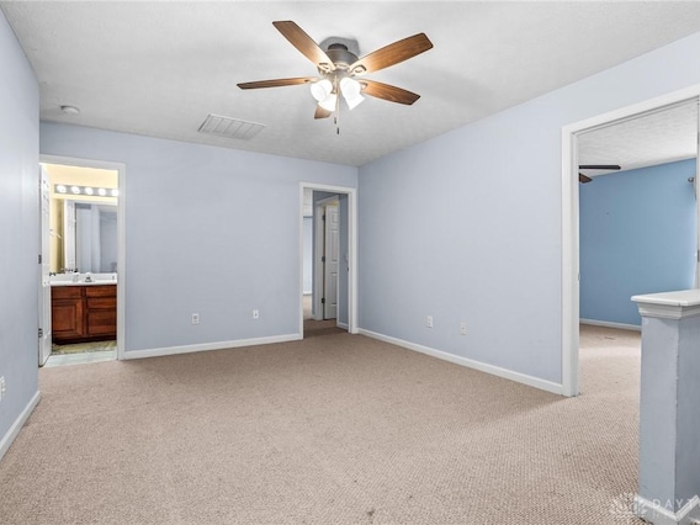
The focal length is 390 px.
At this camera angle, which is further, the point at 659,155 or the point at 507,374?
the point at 659,155

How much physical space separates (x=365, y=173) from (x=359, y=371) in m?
2.91

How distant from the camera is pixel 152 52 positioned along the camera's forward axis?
2569mm

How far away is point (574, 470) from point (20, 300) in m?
3.36

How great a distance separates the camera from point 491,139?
3.66m

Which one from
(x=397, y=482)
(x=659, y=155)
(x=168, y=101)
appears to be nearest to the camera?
(x=397, y=482)

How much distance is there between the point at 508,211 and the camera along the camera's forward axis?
349cm

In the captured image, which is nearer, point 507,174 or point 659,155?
point 507,174

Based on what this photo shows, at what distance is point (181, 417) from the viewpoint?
263 centimetres

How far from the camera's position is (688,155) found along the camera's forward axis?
210 inches

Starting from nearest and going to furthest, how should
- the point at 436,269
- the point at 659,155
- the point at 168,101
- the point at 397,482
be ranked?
the point at 397,482 < the point at 168,101 < the point at 436,269 < the point at 659,155

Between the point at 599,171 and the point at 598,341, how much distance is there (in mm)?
2789

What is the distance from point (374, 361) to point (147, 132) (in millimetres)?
3414

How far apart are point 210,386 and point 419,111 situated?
3043 mm

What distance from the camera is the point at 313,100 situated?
336 cm

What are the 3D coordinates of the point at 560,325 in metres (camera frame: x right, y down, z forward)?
(1.67, 0.50, 3.08)

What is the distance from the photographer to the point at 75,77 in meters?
2.92

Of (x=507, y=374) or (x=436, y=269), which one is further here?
(x=436, y=269)

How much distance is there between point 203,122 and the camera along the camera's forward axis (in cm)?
387

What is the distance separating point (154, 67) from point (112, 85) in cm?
55

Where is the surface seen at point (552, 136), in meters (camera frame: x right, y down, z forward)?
(1.63, -1.02, 3.13)

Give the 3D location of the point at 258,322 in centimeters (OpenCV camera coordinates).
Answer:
(-116, 76, 493)

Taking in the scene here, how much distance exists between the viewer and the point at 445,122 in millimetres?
3856
